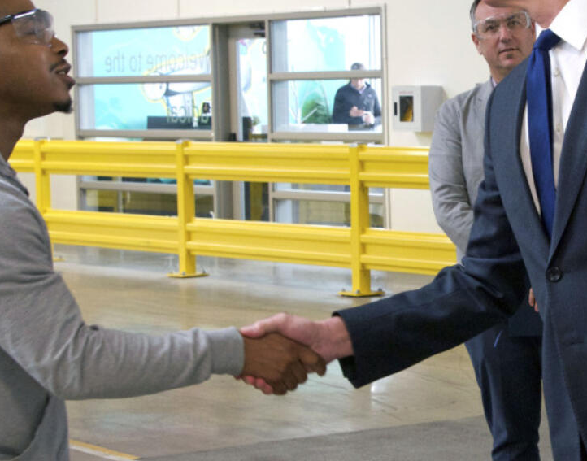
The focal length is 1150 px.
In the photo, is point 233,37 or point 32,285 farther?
point 233,37

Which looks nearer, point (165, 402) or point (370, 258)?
point (165, 402)

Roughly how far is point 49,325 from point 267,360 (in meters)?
0.66

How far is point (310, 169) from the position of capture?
10.4m

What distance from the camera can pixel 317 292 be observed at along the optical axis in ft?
33.5

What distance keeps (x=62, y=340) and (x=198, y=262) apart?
34.4 ft

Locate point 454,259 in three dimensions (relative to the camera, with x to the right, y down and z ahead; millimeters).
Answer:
(1308, 238, 9354)

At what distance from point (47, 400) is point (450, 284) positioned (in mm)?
992

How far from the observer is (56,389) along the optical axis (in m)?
2.11

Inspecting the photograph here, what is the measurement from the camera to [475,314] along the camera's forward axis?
2.73 meters

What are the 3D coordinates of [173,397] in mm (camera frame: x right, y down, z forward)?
(-724, 1005, 7007)

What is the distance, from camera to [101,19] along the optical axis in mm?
14924

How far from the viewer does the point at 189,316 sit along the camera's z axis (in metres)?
9.08

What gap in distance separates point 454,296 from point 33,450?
1043 millimetres

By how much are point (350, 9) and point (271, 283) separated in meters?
3.38

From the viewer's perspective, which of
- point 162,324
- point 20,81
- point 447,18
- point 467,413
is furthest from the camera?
point 447,18

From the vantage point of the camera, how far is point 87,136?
15452mm

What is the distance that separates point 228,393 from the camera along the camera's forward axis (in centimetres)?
702

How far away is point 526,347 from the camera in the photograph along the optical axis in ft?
13.1

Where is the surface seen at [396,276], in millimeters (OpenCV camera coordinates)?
(1017, 449, 11364)

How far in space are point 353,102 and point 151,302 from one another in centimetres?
393

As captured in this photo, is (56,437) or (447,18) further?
(447,18)

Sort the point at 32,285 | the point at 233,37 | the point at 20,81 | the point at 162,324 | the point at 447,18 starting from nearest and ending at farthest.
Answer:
the point at 32,285, the point at 20,81, the point at 162,324, the point at 447,18, the point at 233,37
